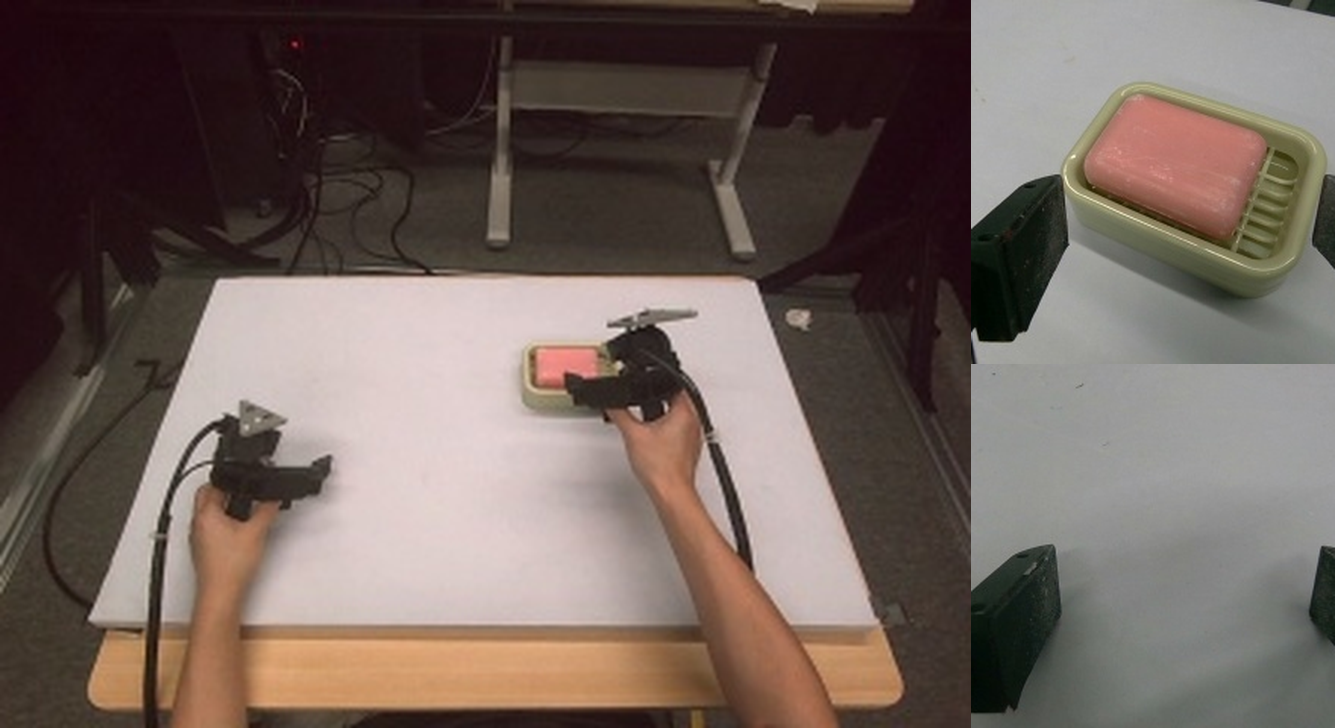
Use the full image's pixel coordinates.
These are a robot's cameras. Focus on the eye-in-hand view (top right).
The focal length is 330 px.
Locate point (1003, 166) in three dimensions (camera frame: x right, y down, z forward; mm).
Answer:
(-96, -10, 214)

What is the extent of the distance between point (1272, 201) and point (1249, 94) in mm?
91

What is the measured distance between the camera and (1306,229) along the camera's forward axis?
14.4 cm

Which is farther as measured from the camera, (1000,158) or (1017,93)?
(1017,93)

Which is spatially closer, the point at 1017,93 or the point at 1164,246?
the point at 1164,246

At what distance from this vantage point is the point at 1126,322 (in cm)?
16.1

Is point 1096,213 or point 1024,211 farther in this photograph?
point 1096,213

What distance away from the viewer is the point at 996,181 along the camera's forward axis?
0.209 meters

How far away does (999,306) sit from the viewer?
6.9cm

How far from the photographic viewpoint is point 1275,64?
0.238 meters

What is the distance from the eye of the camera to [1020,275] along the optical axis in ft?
0.236

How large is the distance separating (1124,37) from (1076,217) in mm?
160

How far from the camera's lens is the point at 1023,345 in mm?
160

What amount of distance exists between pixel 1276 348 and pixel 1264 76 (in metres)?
0.175

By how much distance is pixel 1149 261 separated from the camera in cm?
17.4

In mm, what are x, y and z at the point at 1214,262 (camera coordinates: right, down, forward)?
(27, 35, 143)

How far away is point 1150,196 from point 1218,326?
71mm
